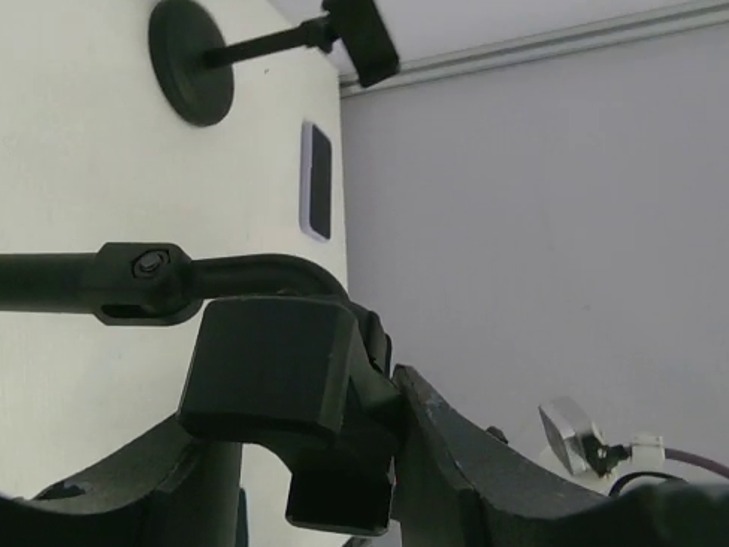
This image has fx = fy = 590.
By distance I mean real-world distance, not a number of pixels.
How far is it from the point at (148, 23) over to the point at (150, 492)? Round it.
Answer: 51 centimetres
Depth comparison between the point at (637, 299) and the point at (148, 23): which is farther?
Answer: The point at (637, 299)
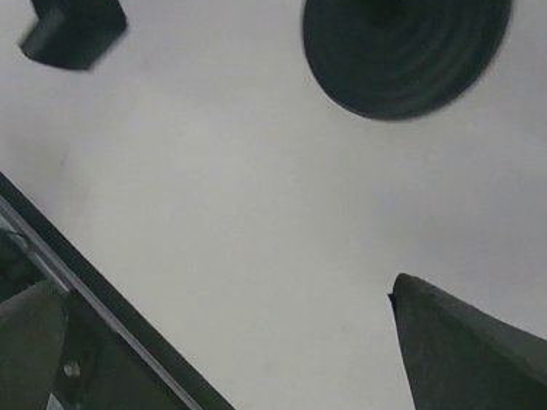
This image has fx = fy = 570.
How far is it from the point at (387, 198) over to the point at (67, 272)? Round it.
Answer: 31 centimetres
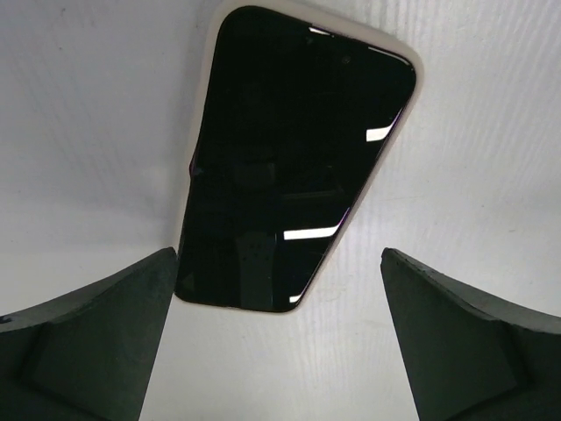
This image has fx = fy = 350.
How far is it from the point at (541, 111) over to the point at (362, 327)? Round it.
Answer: 17 centimetres
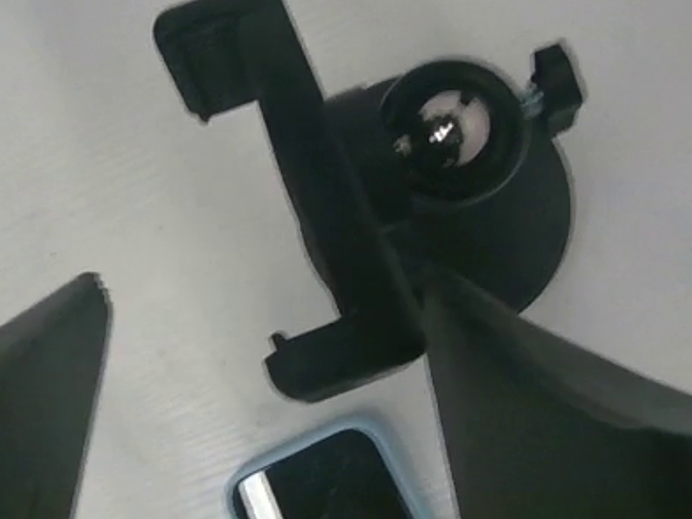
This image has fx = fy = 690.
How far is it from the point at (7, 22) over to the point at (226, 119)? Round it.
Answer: 13 centimetres
